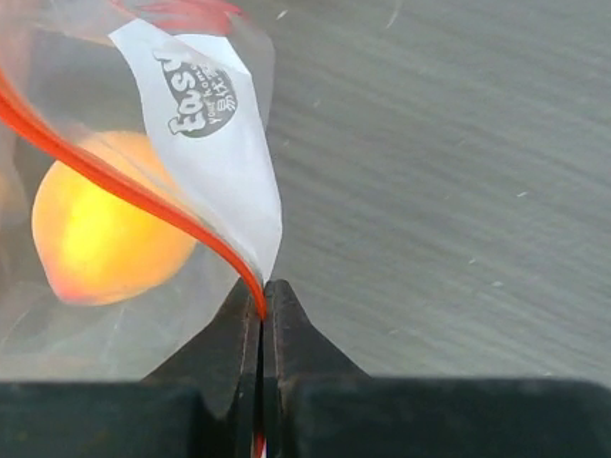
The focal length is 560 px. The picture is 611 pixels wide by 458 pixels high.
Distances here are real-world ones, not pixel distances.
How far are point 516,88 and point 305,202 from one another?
0.170 metres

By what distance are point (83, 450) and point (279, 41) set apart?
1.343ft

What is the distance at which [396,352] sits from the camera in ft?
1.225

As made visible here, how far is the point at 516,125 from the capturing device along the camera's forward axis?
399 millimetres

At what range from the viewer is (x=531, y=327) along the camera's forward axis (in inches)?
14.77

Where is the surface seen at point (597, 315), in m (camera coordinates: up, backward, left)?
(-0.056, -0.376, -0.190)

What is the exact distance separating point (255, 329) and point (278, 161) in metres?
0.298

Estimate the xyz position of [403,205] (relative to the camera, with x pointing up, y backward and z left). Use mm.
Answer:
(16, -390, -67)

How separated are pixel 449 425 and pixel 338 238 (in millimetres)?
353

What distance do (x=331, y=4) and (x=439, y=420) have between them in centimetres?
42.2

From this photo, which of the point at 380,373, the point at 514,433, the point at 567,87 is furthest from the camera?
the point at 567,87

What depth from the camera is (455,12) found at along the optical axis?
414mm

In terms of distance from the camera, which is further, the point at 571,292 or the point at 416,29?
the point at 416,29

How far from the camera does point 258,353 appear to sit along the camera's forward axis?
96 mm

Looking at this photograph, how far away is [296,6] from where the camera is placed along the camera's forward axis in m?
0.416

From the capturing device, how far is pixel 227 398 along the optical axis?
70mm

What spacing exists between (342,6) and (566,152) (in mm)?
191

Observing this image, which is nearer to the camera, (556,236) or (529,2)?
(556,236)

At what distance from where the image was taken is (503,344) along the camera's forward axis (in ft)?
1.225

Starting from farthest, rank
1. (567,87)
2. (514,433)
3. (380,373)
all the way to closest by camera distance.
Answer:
(567,87) → (380,373) → (514,433)

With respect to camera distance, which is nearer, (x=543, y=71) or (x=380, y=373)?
(x=380, y=373)

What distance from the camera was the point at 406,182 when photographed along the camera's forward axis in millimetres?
393

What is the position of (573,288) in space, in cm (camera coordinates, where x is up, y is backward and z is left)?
(-3.9, -37.9, -17.6)
